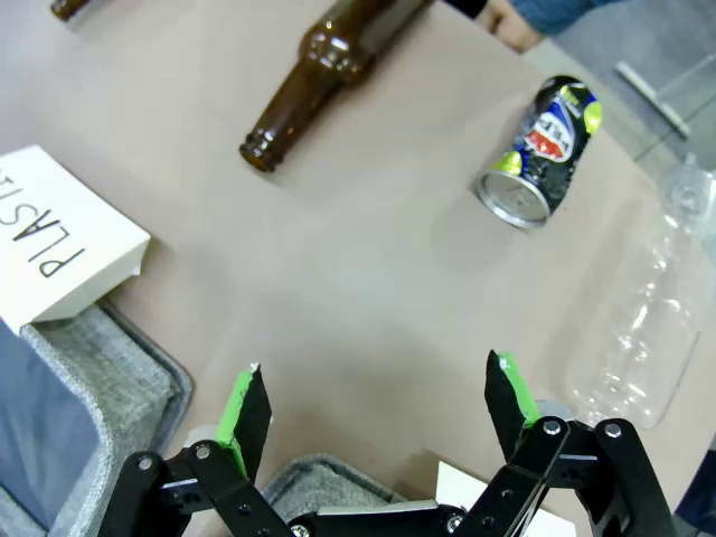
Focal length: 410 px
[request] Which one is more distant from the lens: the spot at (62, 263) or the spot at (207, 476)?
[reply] The spot at (62, 263).
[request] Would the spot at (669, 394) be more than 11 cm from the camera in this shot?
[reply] Yes.
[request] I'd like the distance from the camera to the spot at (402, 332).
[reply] 25.6 cm.
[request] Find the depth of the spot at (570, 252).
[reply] 27.7 cm.
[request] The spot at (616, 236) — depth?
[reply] 28.5 cm.
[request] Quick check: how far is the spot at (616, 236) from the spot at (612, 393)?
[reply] 12.7 cm.
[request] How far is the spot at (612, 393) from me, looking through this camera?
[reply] 27.2 cm.
